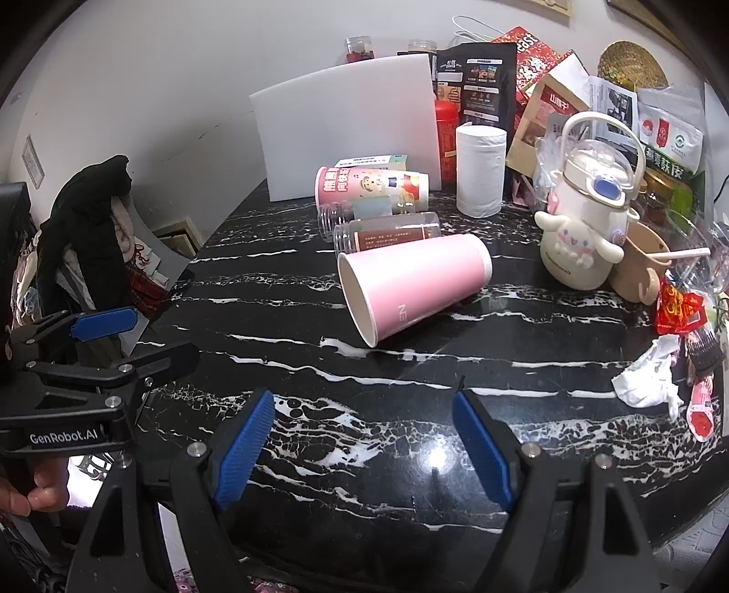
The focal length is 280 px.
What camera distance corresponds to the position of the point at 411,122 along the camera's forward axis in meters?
0.37

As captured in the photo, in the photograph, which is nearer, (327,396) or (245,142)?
(327,396)

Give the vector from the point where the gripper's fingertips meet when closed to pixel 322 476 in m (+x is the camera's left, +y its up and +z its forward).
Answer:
(0.034, -0.095, 0.071)

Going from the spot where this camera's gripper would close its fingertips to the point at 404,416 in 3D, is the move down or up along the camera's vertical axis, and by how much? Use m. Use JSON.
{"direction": "down", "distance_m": 0.048}

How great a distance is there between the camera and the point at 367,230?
0.30 metres

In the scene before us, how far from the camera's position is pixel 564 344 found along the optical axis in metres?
0.23

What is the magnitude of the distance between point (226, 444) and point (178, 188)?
109.1 cm

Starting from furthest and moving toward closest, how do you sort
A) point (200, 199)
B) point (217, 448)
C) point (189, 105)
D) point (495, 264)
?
point (200, 199), point (189, 105), point (495, 264), point (217, 448)

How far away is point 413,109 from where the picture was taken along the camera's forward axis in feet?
1.16

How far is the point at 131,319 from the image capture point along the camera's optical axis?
16.8cm

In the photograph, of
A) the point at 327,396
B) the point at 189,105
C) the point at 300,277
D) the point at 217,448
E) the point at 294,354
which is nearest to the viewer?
the point at 217,448

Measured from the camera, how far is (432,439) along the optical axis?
0.675 feet

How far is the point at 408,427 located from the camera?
0.22 meters

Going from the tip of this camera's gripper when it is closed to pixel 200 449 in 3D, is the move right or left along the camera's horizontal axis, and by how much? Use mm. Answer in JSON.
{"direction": "left", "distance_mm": 53}

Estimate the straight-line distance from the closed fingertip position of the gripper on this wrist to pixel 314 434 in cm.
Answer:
12.5

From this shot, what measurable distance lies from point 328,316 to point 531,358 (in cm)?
21.8

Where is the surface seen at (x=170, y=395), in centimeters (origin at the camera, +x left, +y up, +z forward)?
(23.6, -9.8, 27.5)

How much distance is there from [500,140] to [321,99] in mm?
306

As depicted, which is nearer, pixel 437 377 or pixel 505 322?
pixel 437 377

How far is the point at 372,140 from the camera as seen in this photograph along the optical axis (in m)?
0.42

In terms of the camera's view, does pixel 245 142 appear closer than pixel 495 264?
No

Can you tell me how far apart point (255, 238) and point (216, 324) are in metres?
0.19

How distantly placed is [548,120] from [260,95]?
50.2cm

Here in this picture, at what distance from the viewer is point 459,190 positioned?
377 mm

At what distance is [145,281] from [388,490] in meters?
1.01

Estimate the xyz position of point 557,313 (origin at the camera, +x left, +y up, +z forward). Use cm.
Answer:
(-21.3, 0.3, 25.4)

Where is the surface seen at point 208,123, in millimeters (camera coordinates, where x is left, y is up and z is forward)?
(465, 579, 603)
